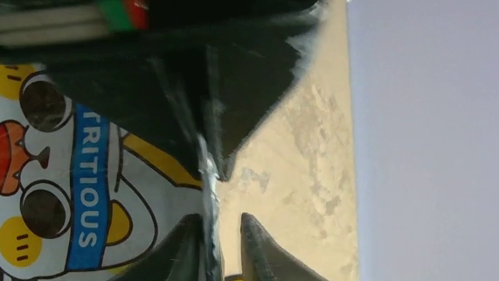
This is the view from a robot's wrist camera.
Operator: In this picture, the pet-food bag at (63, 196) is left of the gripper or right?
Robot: left
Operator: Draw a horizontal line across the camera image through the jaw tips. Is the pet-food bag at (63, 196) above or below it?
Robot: above
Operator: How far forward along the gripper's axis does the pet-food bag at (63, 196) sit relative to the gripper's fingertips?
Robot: 2.4 cm
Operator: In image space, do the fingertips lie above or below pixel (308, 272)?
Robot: above
